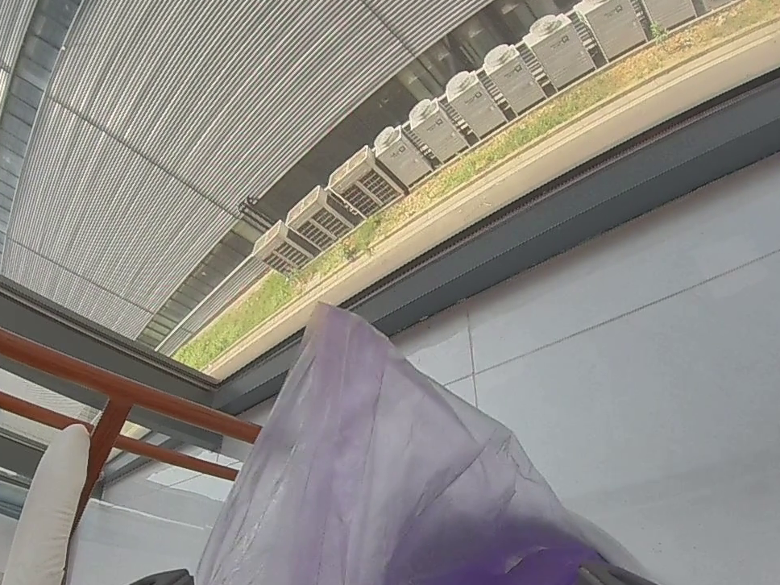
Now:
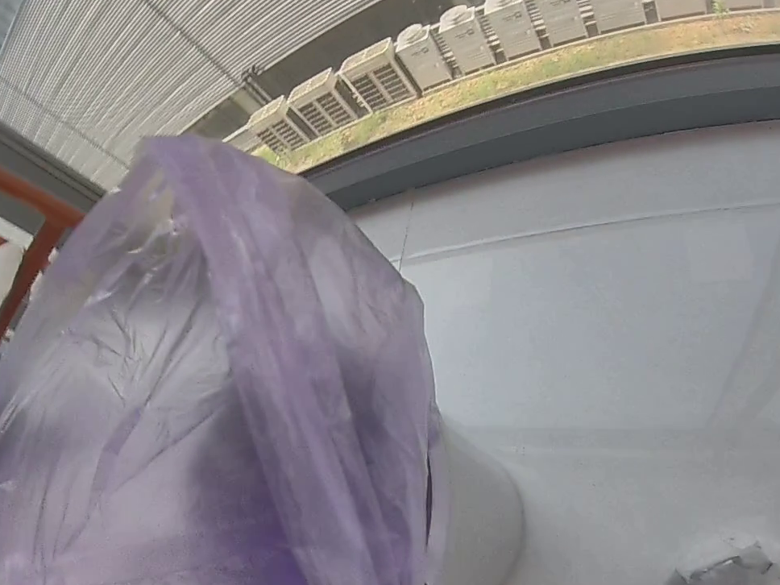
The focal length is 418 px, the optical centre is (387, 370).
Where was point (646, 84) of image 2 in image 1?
[667, 146]
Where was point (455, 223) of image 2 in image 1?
[519, 327]
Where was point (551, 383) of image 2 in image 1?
[669, 470]
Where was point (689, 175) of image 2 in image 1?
[734, 225]
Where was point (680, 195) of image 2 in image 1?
[733, 248]
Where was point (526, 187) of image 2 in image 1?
[580, 275]
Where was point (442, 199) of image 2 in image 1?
[498, 304]
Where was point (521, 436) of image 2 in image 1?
[654, 532]
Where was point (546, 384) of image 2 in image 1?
[665, 473]
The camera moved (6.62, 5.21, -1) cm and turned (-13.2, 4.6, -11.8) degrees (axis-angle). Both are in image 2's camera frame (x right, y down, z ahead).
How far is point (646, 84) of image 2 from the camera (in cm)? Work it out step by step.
Match in image 1: (667, 146)
Lens distortion: too large to triangulate
Estimated depth ≈ 41.7 cm
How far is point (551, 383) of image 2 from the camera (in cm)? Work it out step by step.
Match in image 1: (669, 470)
Lens distortion: too large to triangulate
Estimated depth ≈ 41.7 cm
